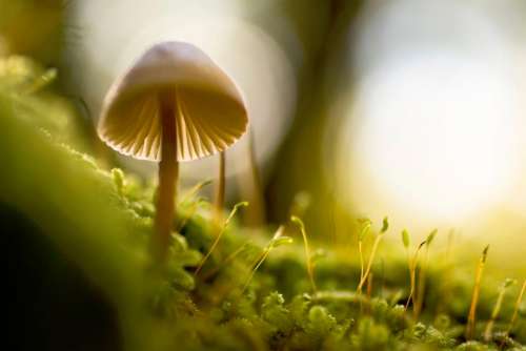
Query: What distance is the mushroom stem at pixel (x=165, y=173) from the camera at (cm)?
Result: About 11.3 cm.
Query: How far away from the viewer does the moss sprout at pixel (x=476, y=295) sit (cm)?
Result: Depth: 12.0 cm.
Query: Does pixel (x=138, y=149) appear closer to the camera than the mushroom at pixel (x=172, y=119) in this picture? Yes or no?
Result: No
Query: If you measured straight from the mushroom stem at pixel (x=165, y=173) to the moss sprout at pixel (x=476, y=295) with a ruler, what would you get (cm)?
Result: roughly 4.7 cm
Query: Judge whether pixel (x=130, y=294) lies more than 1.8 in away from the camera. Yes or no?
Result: Yes
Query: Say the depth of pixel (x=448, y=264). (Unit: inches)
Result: Somewhere near 6.3 in.
